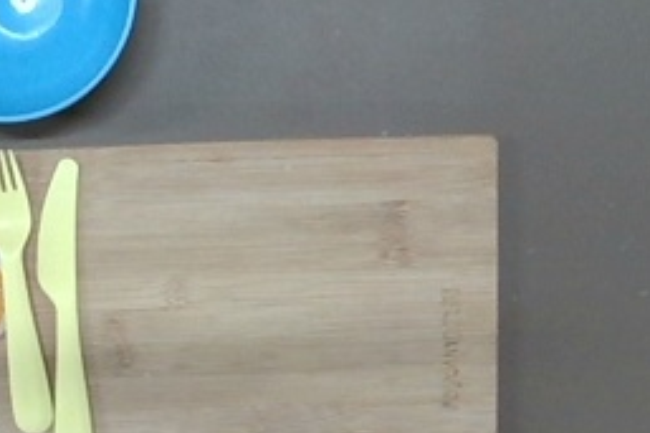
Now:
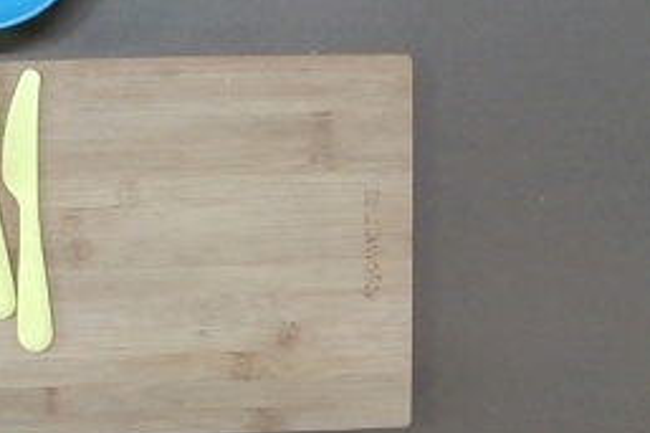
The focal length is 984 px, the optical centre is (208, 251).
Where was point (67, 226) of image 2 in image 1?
[109, 330]
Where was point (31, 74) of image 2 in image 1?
[68, 163]
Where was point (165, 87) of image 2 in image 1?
[218, 176]
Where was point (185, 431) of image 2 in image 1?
out of view
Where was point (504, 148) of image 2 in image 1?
[601, 237]
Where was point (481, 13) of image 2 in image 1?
[575, 87]
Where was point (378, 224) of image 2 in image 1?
[458, 326]
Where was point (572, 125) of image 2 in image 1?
out of view
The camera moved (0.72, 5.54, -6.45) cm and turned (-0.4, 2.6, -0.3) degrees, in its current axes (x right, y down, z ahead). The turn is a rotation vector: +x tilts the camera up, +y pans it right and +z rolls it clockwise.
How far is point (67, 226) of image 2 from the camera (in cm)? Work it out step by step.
In image 1: (109, 330)
Lens distortion: small
With the camera's turn undone = (109, 330) rotated by (0.4, -2.6, 0.3) degrees = (63, 323)
Disparity in y = 323 − 226 = 97 px
Pixels from centre = 323 − 251 = 72 px
Depth = (focal length × move down − pixels from centre × move ahead) / disparity = (984 × 5.54 − 72 × (-6.45)) / 97 = (5451.36 − (-464.4)) / 97 = 5915.76 / 97 = 61.0 cm
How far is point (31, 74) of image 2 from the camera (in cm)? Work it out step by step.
In image 1: (68, 163)
Lens distortion: small
With the camera's turn undone = (68, 163) rotated by (0.4, -2.6, 0.3) degrees = (22, 155)
Disparity in y = 155 − 74 = 81 px
Pixels from centre = 155 − 251 = -96 px
Depth = (focal length × move down − pixels from centre × move ahead) / disparity = (984 × 5.54 − (-96) × (-6.45)) / 81 = (5451.36 − 619.2) / 81 = 4832.16 / 81 = 59.7 cm
